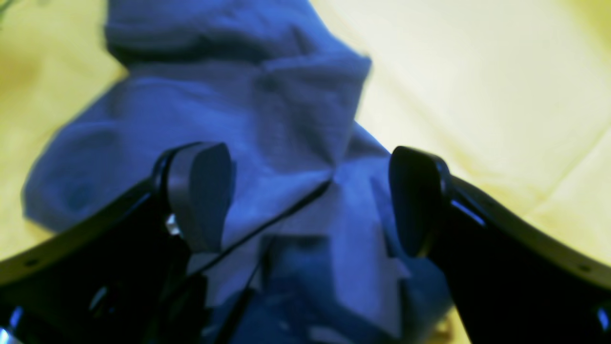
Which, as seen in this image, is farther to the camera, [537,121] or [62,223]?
[537,121]

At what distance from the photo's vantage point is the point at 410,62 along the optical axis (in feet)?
0.666

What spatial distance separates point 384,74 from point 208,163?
161mm

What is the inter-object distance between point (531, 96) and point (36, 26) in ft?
1.263

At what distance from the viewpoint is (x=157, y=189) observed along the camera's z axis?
7.0 cm

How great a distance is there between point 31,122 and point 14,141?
1.7cm

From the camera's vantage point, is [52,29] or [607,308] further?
[52,29]

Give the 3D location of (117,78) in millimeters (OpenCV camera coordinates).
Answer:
(-135, -67, 185)

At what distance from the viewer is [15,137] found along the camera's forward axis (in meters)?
0.174

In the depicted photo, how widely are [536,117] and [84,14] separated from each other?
355 mm

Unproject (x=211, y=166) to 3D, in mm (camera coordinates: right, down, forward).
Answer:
(-32, -2, 88)

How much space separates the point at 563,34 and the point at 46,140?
16.20 inches

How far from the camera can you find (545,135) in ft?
0.650

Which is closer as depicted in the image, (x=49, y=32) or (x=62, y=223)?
(x=62, y=223)

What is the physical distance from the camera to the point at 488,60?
0.209m

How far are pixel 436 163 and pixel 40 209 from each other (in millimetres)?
183

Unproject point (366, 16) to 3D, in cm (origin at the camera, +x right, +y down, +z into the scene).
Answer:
(4.8, -12.6, 21.0)

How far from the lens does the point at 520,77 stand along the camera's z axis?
208 mm

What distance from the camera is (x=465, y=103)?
19.9cm

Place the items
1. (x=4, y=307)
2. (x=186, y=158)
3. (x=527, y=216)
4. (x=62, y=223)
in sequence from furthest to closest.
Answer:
(x=527, y=216)
(x=62, y=223)
(x=186, y=158)
(x=4, y=307)

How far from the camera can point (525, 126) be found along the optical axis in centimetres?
19.8

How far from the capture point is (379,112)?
19.2 cm

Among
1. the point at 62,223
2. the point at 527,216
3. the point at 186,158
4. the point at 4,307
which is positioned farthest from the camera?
the point at 527,216
